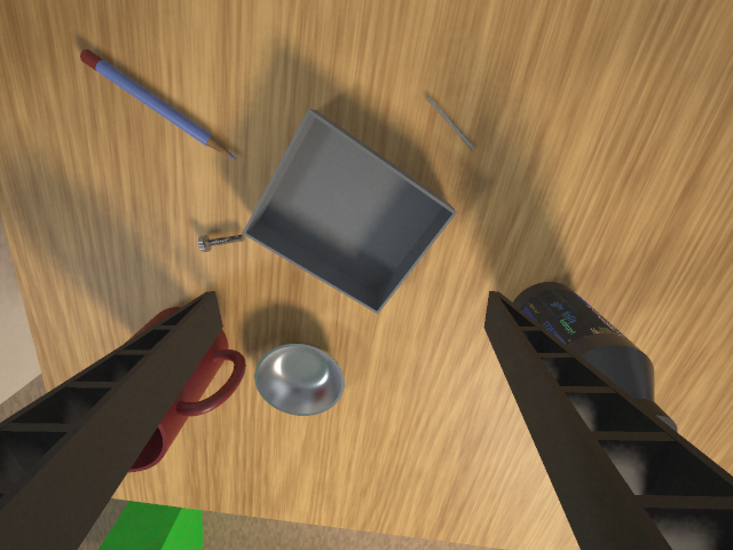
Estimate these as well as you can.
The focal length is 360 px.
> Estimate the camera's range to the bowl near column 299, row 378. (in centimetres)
~36.5 cm
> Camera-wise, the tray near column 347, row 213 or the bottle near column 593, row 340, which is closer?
the bottle
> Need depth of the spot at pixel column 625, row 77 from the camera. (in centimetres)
~25.4 cm
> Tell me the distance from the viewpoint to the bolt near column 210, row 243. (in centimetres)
~30.3 cm
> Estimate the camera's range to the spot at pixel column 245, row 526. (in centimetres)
~173.9 cm
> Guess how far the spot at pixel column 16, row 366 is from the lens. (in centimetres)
~58.4 cm
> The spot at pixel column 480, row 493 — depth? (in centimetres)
~43.2 cm
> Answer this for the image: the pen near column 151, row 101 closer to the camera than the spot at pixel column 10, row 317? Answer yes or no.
yes
